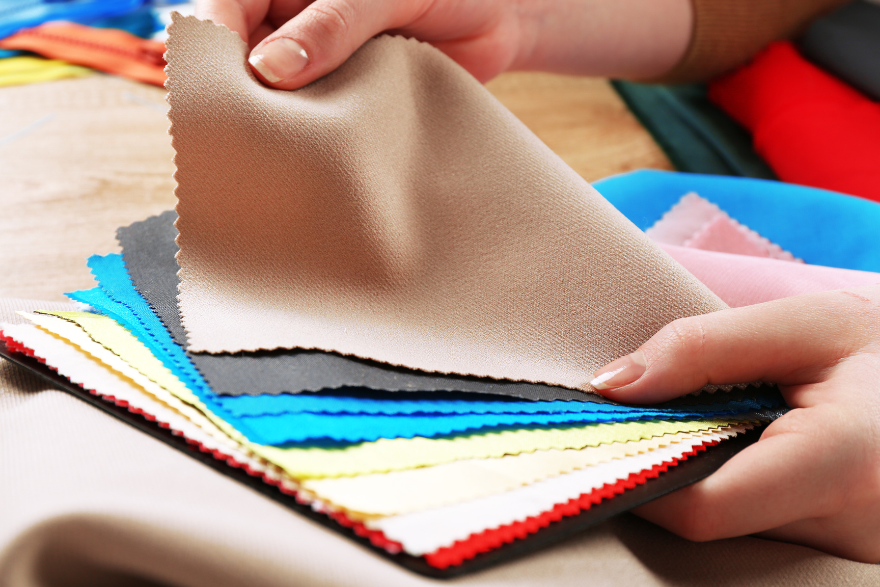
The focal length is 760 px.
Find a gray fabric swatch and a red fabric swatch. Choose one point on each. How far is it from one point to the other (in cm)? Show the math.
Gray fabric swatch: pixel (317, 364), depth ~ 18.6 cm
Red fabric swatch: pixel (546, 517), depth ~ 16.8 cm
Gap in the image plane ~ 6.3 cm
Depth gap = 18.6 - 16.8 = 1.8 cm
Distance = sqrt(gap in the image plane**2 + depth gap**2) = sqrt(6.3**2 + 1.8**2) = 6.6 cm
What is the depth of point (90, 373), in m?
0.190
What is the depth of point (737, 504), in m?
0.189
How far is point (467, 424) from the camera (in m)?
0.186
